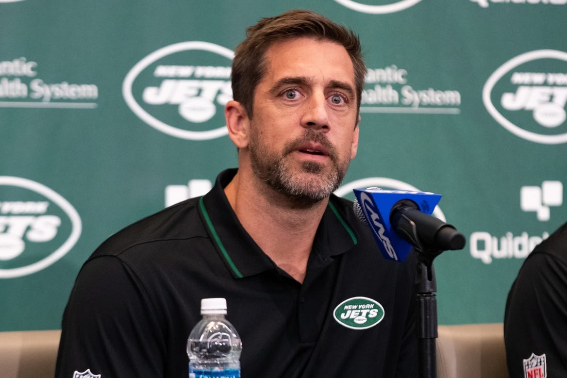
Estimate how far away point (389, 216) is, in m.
4.024
